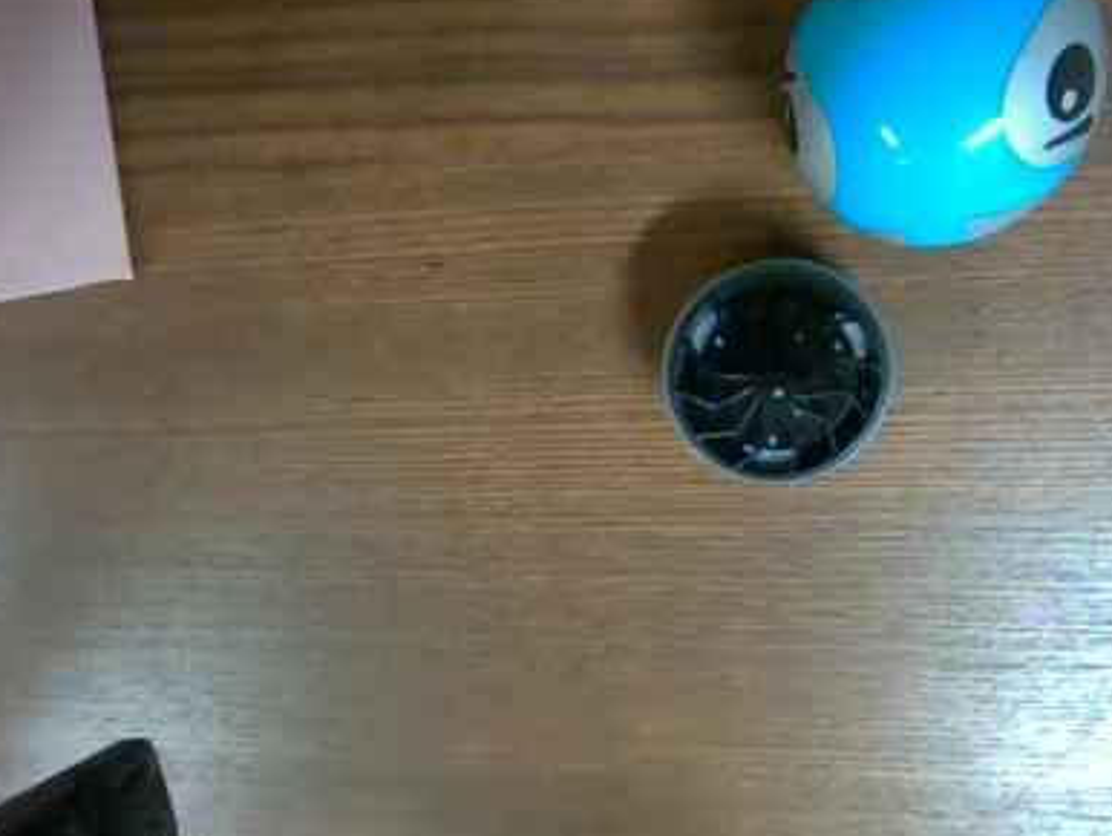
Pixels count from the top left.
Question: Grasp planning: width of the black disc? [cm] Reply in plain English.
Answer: The black disc: about 5.1 centimeters.

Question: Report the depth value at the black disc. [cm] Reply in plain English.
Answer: Estimated at 20.9 centimeters.

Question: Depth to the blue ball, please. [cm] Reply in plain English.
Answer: I'd estimate 16.2 centimeters.

